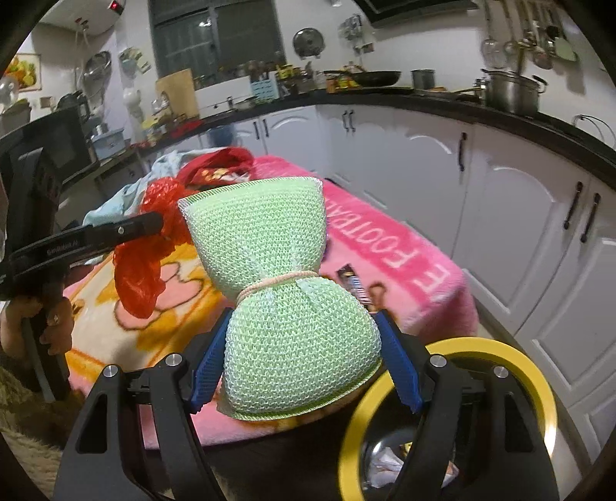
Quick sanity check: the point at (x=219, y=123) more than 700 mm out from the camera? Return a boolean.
true

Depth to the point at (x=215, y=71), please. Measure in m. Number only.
1.49

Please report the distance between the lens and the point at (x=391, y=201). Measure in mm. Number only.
1083

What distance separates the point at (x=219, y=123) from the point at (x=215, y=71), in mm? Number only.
798

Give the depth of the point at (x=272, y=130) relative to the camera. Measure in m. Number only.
1.43

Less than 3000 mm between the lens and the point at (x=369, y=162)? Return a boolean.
true

